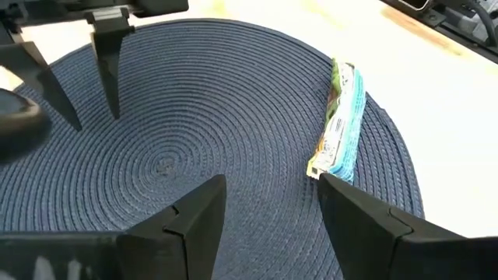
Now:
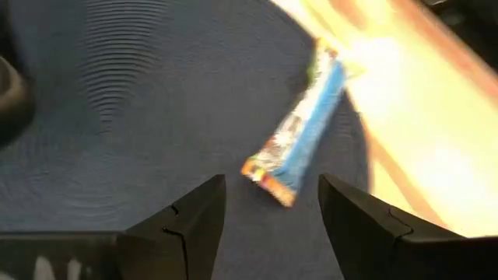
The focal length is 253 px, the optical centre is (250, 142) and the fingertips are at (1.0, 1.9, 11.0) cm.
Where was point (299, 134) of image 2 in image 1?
[343, 134]
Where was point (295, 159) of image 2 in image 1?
[345, 155]
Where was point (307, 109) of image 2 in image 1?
[345, 112]
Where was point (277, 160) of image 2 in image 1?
[332, 159]
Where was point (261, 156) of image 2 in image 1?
[318, 158]
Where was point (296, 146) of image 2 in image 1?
[344, 144]
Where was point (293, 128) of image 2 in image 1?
[338, 130]
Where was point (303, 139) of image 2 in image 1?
[347, 137]
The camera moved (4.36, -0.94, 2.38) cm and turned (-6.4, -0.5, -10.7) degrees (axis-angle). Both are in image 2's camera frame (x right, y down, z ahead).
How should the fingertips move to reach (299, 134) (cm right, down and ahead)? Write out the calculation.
Match in image 1: (343, 134)
Lens distortion: small
Corrected for the turn = (343, 134) rotated by (6.4, 0.5, 10.7) degrees = (349, 123)
Parallax in x = 349 − 299 = 50 px
Pixels from centre = 349 − 250 = 99 px
Depth = (focal length × move right − pixels from centre × move ahead) / parallax = (253 × 4.36 − 99 × 2.38) / 50 = (1103.08 − 235.62) / 50 = 867.46 / 50 = 17.3 cm
Right of the camera = (x − centre x) × depth / focal length = (299 − 250) × 17.3 / 253 = 3.4 cm
Down from the camera = (y − centre y) × depth / focal length = (134 − 142) × 17.3 / 253 = -0.5 cm
Offset = (right, down, depth) − fingertips = (3.4, -0.5, 17.3) − (1.0, 1.9, 11.0) = (2.4, -2.4, 6.3) cm
Is that point where the fingertips would close? no
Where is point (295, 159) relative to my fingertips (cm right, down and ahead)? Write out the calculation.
Match in image 1: (345, 155)
Lens distortion: small
Corrected for the turn = (345, 155) rotated by (6.4, 0.5, 10.7) degrees = (346, 145)
Parallax in x = 346 − 295 = 51 px
Pixels from centre = 346 − 250 = 96 px
Depth = (focal length × move right − pixels from centre × move ahead) / parallax = (253 × 4.36 − 96 × 2.38) / 51 = (1103.08 − 228.48) / 51 = 874.6 / 51 = 17.1 cm
Right of the camera = (x − centre x) × depth / focal length = (295 − 250) × 17.1 / 253 = 3.0 cm
Down from the camera = (y − centre y) × depth / focal length = (159 − 142) × 17.1 / 253 = 1.1 cm
Offset = (right, down, depth) − fingertips = (3.0, 1.1, 17.1) − (1.0, 1.9, 11.0) = (2.0, -0.8, 6.1) cm
Is that point where the fingertips would close? no
